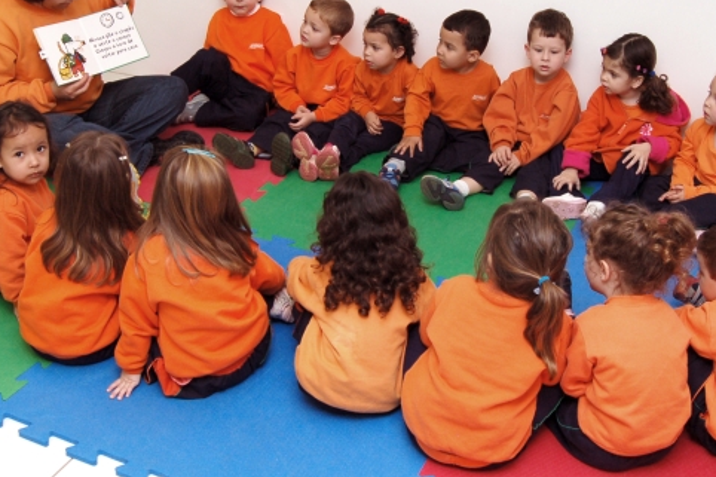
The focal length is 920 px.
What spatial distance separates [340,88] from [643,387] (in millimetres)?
2156

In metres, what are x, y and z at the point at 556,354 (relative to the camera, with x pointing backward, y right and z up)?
(-2.23, 0.48, -0.28)

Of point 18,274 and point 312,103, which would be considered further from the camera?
point 312,103

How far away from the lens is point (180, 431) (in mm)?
2412

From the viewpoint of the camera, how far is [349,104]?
156 inches

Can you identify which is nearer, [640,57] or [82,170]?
[82,170]

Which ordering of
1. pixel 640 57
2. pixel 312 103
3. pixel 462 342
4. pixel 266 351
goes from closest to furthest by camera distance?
pixel 462 342 → pixel 266 351 → pixel 640 57 → pixel 312 103

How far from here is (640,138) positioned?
3485 mm

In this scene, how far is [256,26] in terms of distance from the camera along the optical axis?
4.07m

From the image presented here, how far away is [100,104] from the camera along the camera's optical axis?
12.3ft

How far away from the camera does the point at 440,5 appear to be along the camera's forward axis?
3.77m

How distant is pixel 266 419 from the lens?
96.1 inches

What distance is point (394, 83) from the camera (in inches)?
151

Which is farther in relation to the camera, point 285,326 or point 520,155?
point 520,155

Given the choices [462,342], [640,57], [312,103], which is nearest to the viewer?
[462,342]

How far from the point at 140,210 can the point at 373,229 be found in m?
0.74

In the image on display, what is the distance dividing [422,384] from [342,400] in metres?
0.22

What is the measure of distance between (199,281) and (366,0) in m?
1.98

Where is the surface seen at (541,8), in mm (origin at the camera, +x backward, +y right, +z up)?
(-3599, 730, 916)

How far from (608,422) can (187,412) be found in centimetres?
108

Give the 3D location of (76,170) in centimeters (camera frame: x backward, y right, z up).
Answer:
(-240, -73, 18)

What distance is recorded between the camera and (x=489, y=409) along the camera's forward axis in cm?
219

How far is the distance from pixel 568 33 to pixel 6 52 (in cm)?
212
